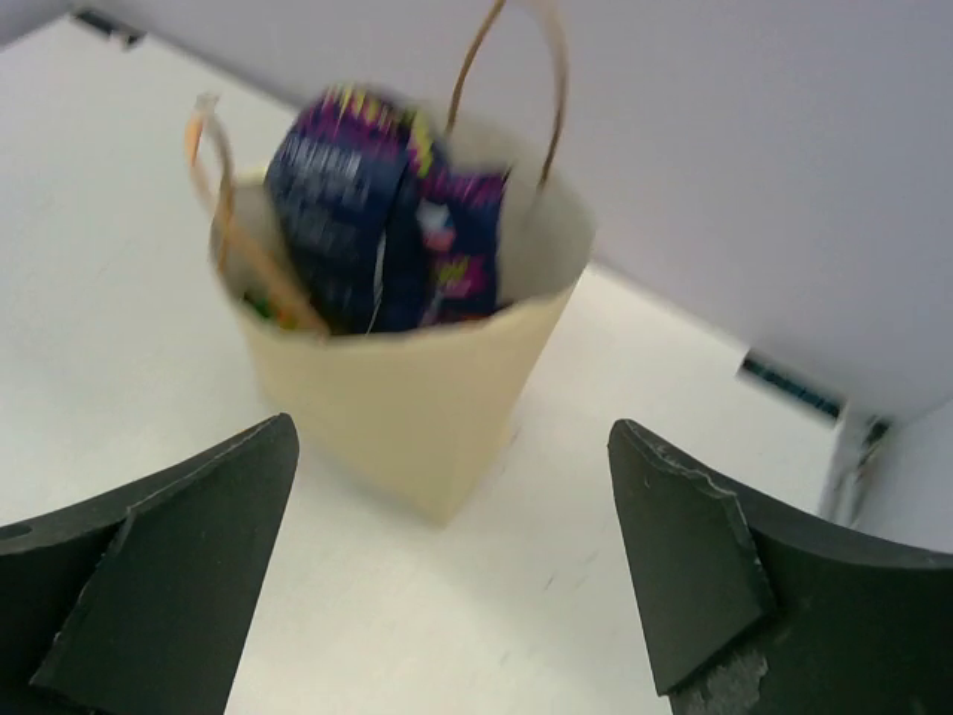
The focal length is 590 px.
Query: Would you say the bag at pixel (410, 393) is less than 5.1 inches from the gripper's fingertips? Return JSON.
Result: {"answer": false}
